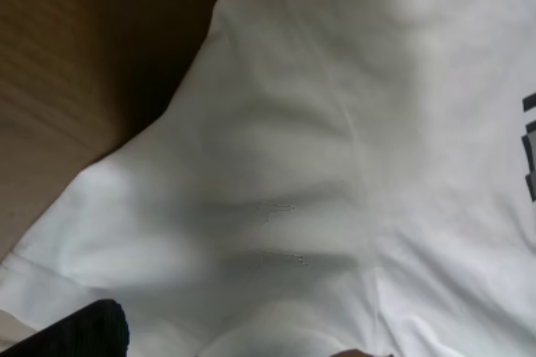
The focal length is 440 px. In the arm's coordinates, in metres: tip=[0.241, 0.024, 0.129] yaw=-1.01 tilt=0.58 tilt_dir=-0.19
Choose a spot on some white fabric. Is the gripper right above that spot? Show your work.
White fabric: pixel (306, 226)
Spot straight below the gripper: (219, 218)
Offset right in the picture ≈ 0.046 m
Offset up in the picture ≈ -0.008 m
Picture right, in the arm's axes = (cos(yaw), sin(yaw)) = (cos(-1.01), sin(-1.01)) = (0.532, -0.847)
Picture up, in the arm's axes = (-sin(yaw), cos(yaw)) = (0.847, 0.532)
Move = offset right × picture right + offset up × picture up = 0.046 × (0.532, -0.847) + (-0.008) × (0.847, 0.532) = (0.018, -0.043) m
Goal = tip + move = (0.241, 0.024) + (0.018, -0.043) = (0.259, -0.019) m
Length of the move = √(0.018² + (-0.043)²) = 0.047 m
Lined up (within 0.02 m)? 0.047 ≥ 0.02, so no
